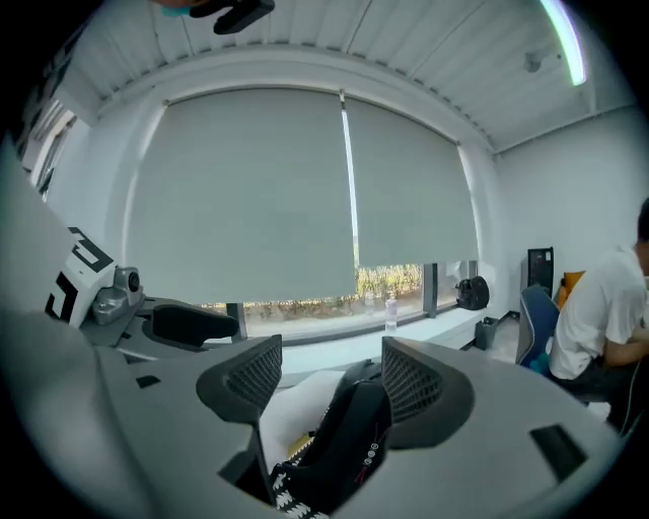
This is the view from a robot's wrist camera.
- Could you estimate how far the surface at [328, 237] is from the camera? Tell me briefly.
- The surface at [328, 237] has a depth from the camera of 105.6 centimeters.
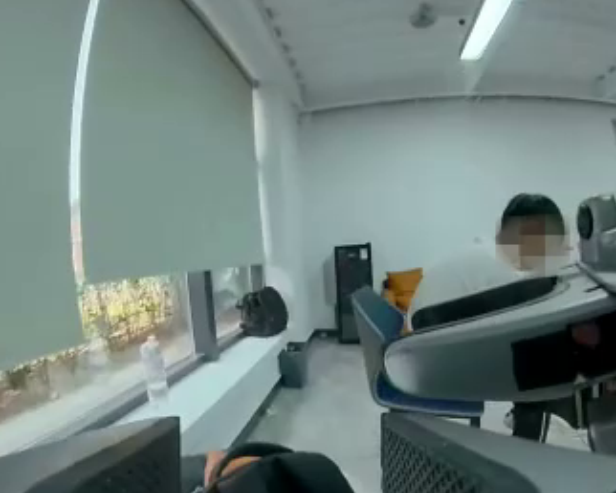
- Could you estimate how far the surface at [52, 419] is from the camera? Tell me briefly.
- The surface at [52, 419] has a depth from the camera of 69.6 centimeters.
